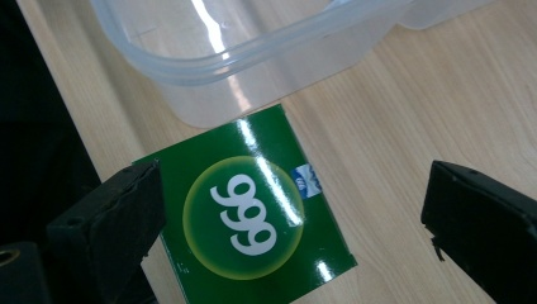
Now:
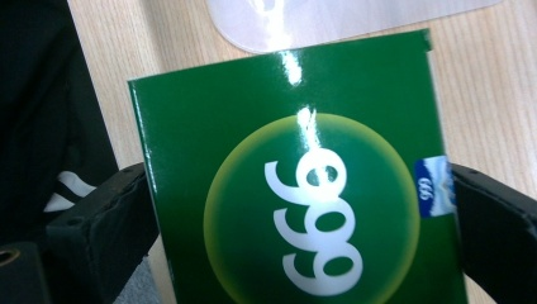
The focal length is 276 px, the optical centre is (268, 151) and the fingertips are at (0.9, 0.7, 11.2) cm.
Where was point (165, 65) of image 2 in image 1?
[146, 149]
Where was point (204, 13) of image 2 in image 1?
[167, 109]
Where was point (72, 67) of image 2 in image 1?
[72, 166]
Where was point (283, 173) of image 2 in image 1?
[221, 191]
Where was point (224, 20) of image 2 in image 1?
[181, 112]
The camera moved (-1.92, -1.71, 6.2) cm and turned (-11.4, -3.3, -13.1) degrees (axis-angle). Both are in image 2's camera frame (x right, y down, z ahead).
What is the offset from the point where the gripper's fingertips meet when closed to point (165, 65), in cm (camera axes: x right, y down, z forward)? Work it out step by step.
In image 1: (146, 149)
Lens distortion: small
With the camera's turn undone = (146, 149) rotated by (11.4, 3.3, 13.1) degrees = (171, 68)
Disparity in x = 171 - 165 = 6 px, too small to triangulate
Depth by eye ≈ 14.5 cm
Right of the camera = (x - centre x) * depth / focal length = (165 - 268) * 14.5 / 276 = -5.4 cm
Down from the camera = (y - centre y) * depth / focal length = (65 - 151) * 14.5 / 276 = -4.5 cm
Offset = (right, down, depth) - fingertips = (-5.4, -4.5, 14.5) - (0.9, 0.7, 11.2) = (-6.3, -5.2, 3.3) cm
Between the fingers? no
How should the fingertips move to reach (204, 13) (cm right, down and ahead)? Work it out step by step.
In image 1: (167, 109)
Lens distortion: small
With the camera's turn undone = (167, 109) rotated by (11.4, 3.3, 13.1) degrees = (198, 31)
Disparity in y = 31 - 13 = 18 px
Pixels from centre = 31 - 151 = -120 px
Depth = (focal length * move down - pixels from centre * move ahead) / disparity = (276 * (-1.71) - (-120) * 6.2) / 18 = (-471.96 - (-744)) / 18 = 272.04 / 18 = 15.1 cm
Right of the camera = (x - centre x) * depth / focal length = (204 - 268) * 15.1 / 276 = -3.5 cm
Down from the camera = (y - centre y) * depth / focal length = (13 - 151) * 15.1 / 276 = -7.5 cm
Offset = (right, down, depth) - fingertips = (-3.5, -7.5, 15.1) - (0.9, 0.7, 11.2) = (-4.4, -8.2, 3.9) cm
Between the fingers? no
